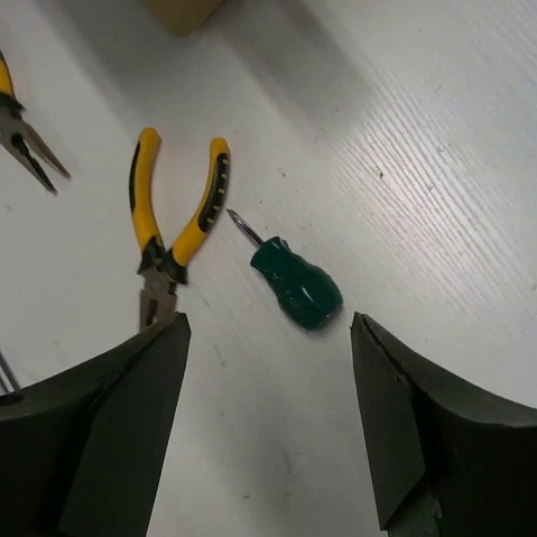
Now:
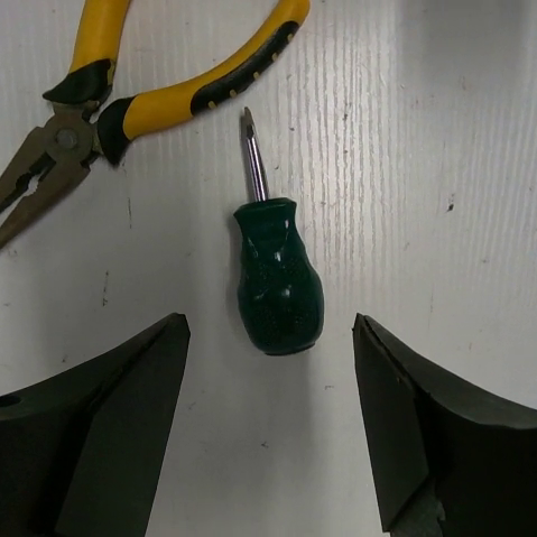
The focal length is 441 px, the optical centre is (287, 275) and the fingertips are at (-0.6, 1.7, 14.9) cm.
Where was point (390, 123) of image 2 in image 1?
[310, 160]
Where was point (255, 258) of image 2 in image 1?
[275, 278]
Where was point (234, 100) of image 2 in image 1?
[222, 211]
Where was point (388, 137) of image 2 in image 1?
[314, 166]
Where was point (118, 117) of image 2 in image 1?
[171, 259]
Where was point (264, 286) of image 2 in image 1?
[287, 288]
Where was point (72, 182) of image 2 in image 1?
[170, 306]
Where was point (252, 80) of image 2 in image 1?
[222, 194]
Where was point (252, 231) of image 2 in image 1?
[265, 265]
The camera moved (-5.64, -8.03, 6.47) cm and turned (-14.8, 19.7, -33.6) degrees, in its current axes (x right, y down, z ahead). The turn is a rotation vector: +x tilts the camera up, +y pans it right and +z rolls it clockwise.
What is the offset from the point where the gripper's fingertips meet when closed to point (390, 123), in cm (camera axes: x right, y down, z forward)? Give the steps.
Match in image 1: (310, 160)
Lens distortion: small
Without the rotation = (310, 160) rotated by (14.8, -19.7, 33.6) degrees = (262, 21)
Disparity in x = 262 - 390 = -128 px
Pixels from centre = 262 - 287 = -25 px
Depth = (focal length * move right - pixels from centre * move ahead) / disparity = (441 * (-5.64) - (-25) * 6.47) / (-128) = (-2487.24 - (-161.75)) / (-128) = -2325.49 / (-128) = 18.2 cm
Right of the camera = (x - centre x) * depth / focal length = (390 - 287) * 18.2 / 441 = 4.3 cm
Down from the camera = (y - centre y) * depth / focal length = (123 - 275) * 18.2 / 441 = -6.3 cm
Offset = (right, down, depth) - fingertips = (4.3, -6.3, 18.2) - (-0.6, 1.7, 14.9) = (4.9, -8.0, 3.3) cm
Between the fingers? no
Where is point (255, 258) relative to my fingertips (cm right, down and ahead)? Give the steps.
Match in image 1: (275, 278)
Lens distortion: small
Without the rotation = (275, 278) rotated by (14.8, -19.7, 33.6) degrees = (156, 108)
Disparity in y = 108 - 258 = -150 px
Pixels from centre = 108 - 275 = -167 px
Depth = (focal length * move down - pixels from centre * move ahead) / disparity = (441 * (-8.03) - (-167) * 6.47) / (-150) = (-3541.23 - (-1080.49)) / (-150) = -2460.74 / (-150) = 16.4 cm
Right of the camera = (x - centre x) * depth / focal length = (255 - 287) * 16.4 / 441 = -1.2 cm
Down from the camera = (y - centre y) * depth / focal length = (258 - 275) * 16.4 / 441 = -0.6 cm
Offset = (right, down, depth) - fingertips = (-1.2, -0.6, 16.4) - (-0.6, 1.7, 14.9) = (-0.6, -2.3, 1.5) cm
Between the fingers? no
